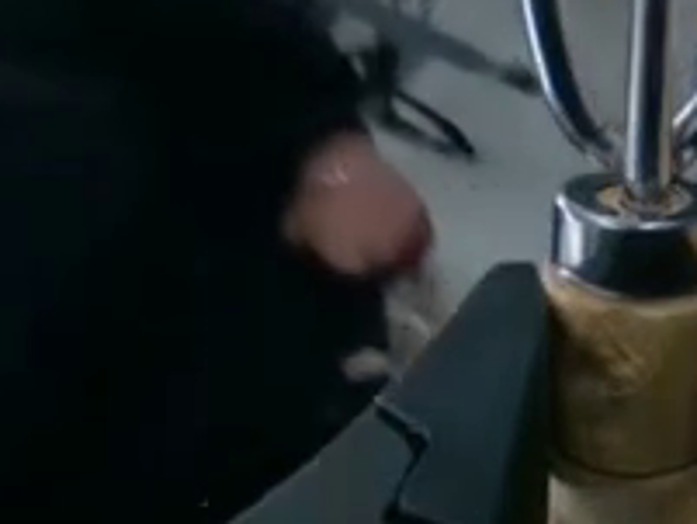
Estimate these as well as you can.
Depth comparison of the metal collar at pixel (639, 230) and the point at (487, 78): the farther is the point at (487, 78).
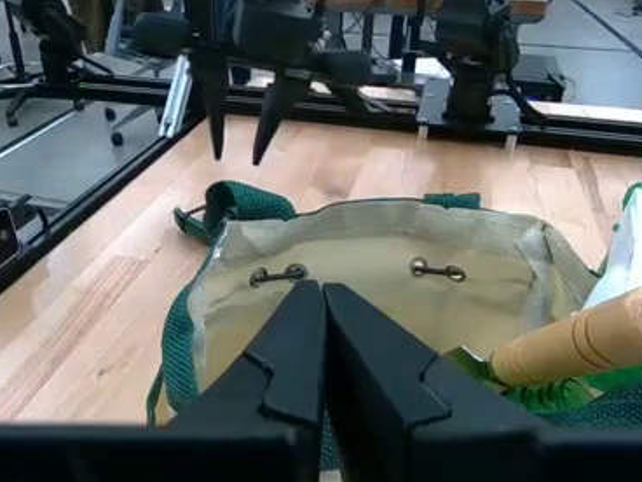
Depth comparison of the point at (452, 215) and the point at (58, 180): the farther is the point at (58, 180).
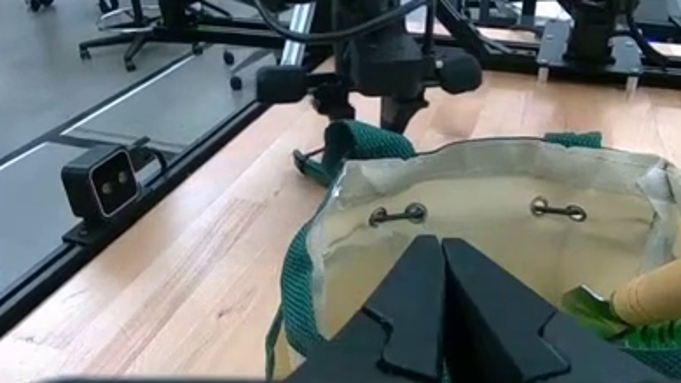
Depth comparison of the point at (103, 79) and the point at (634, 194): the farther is the point at (103, 79).
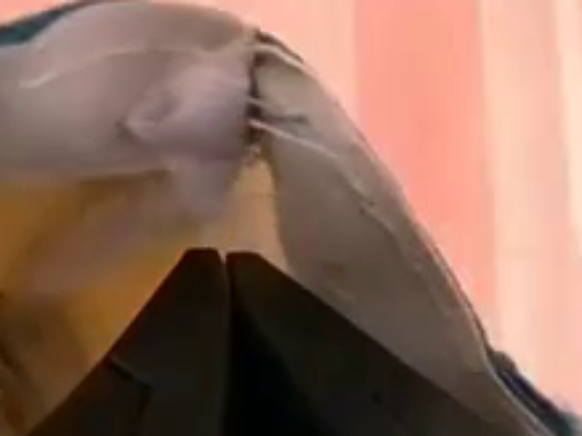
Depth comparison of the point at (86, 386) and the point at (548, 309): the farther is the point at (548, 309).
